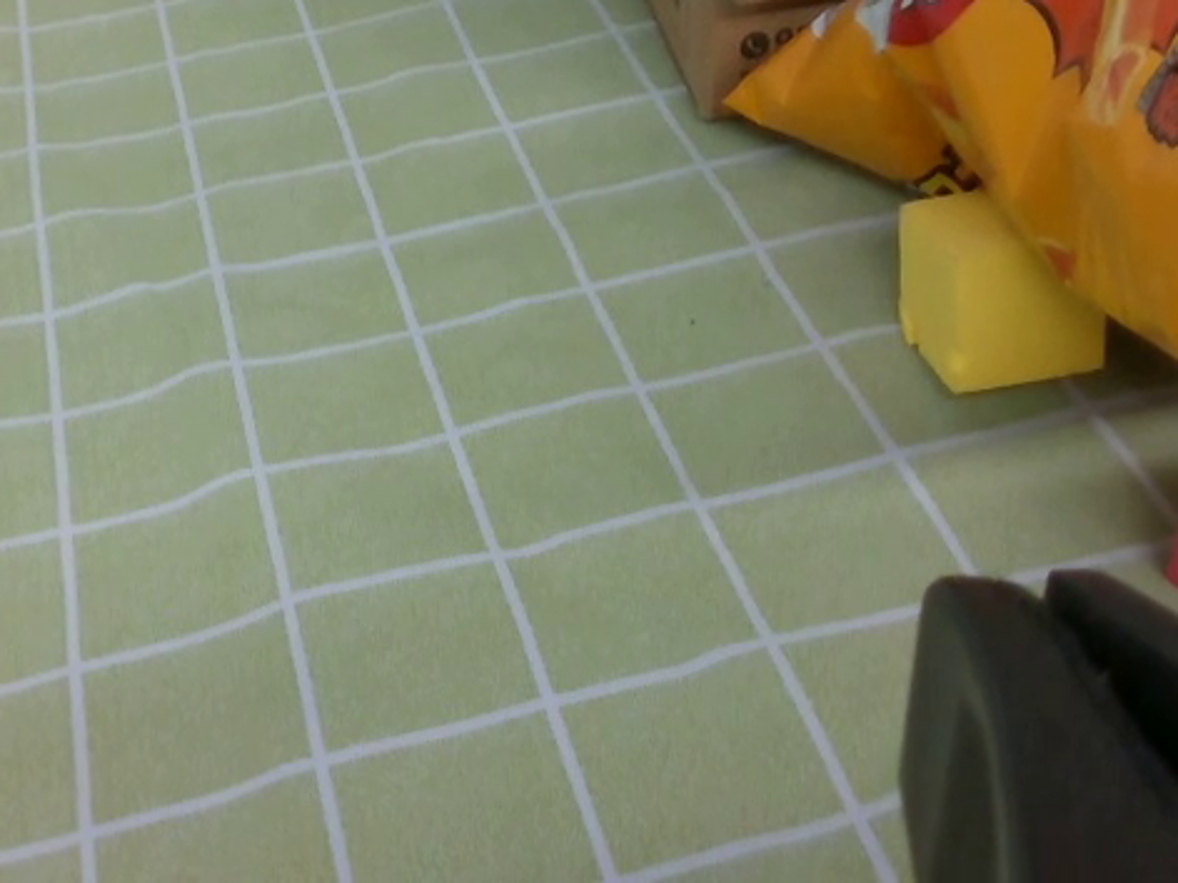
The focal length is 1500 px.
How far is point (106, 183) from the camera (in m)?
0.48
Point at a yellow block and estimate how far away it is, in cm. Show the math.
Pixel: (994, 293)
Edge pixels: (981, 194), (1013, 386)
Span in the image = sqrt((1013 - 981)^2 + (386 - 194)^2) = 195 px
Actual span: about 4.7 cm
Depth = focal length * actual span / span in the image = 1500 * 4.7 / 195 = 36.2 cm
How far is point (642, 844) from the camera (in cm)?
29.4
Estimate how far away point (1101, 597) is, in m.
0.10
